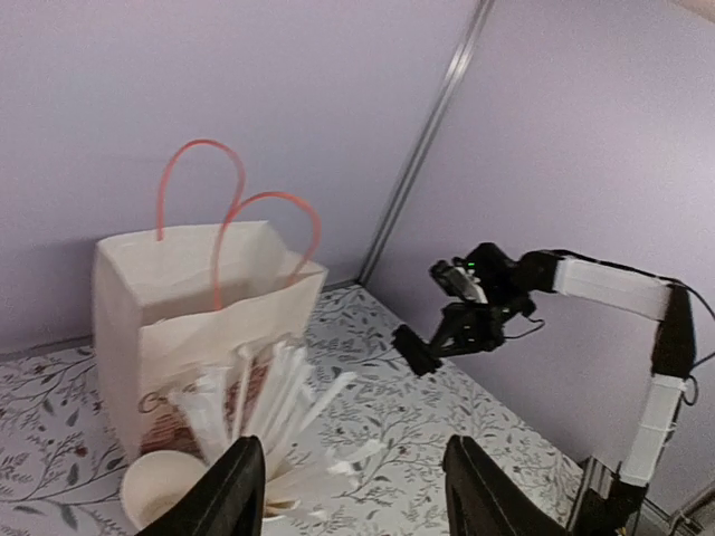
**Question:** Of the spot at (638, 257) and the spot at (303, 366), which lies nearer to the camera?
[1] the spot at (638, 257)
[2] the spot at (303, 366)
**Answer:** [2] the spot at (303, 366)

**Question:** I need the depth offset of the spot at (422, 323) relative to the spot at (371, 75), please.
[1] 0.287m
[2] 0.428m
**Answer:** [1] 0.287m

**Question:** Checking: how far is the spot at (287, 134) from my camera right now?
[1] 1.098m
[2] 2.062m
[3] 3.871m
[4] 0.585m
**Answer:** [4] 0.585m

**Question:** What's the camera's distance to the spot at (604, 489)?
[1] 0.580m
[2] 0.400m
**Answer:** [1] 0.580m

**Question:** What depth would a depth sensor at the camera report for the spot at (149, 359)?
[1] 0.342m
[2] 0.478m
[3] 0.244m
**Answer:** [3] 0.244m

